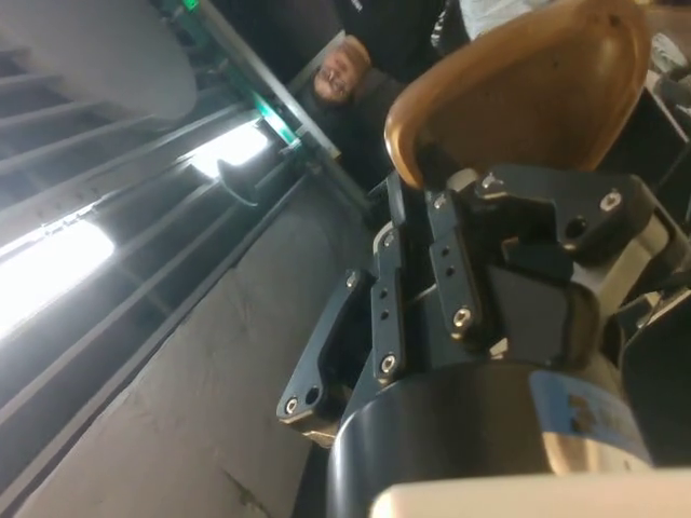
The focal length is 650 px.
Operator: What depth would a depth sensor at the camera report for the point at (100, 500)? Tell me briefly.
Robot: Maybe 1.72m.
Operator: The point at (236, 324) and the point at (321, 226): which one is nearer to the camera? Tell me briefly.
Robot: The point at (236, 324) is nearer the lens.
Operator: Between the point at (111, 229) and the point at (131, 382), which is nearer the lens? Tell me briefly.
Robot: That's the point at (131, 382).
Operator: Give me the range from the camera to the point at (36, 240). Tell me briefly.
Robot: 2.11m, roughly.
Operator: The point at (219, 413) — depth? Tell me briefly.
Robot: It's roughly 2.21m from the lens.
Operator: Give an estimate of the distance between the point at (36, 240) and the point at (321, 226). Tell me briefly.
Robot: Looks like 1.79m.
